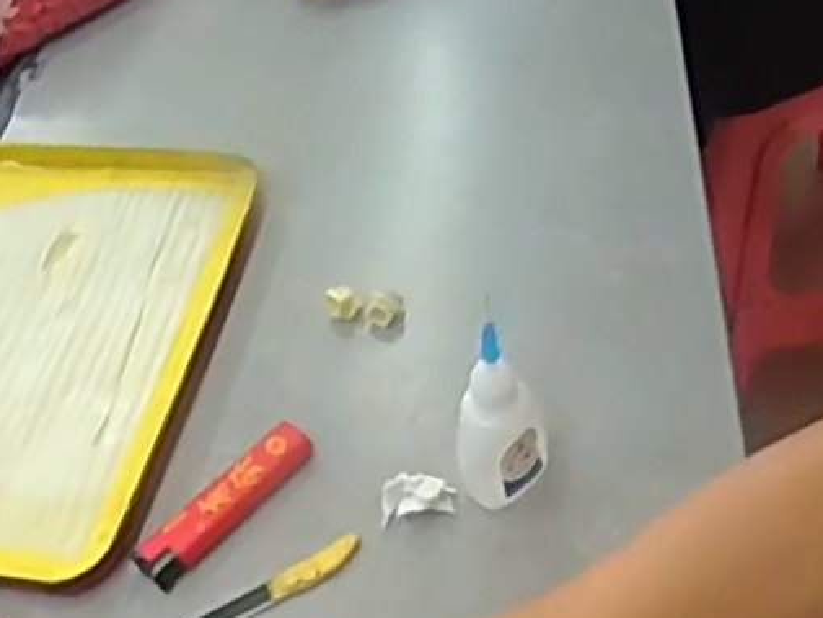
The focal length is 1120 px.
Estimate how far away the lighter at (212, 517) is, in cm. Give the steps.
Endpoints: (145, 576), (302, 431)
True size ≈ 8.4 cm
Size in pixels = √((302 − 145)² + (576 − 431)²) = 214 px
Distance from the camera = focal length × true size ÷ size in pixels = 1120 × 8.4 ÷ 214 = 44.0 cm
